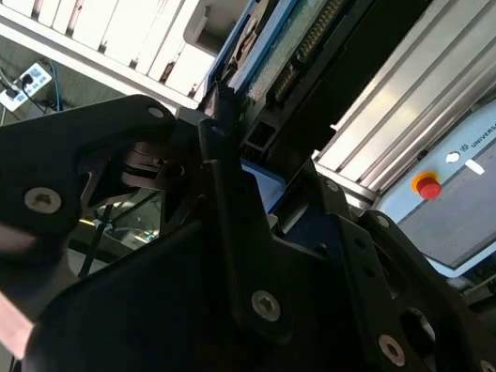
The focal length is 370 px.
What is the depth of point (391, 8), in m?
0.098
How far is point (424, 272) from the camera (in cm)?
10.2
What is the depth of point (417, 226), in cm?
56.1
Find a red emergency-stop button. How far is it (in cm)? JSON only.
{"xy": [429, 189], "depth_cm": 49.4}
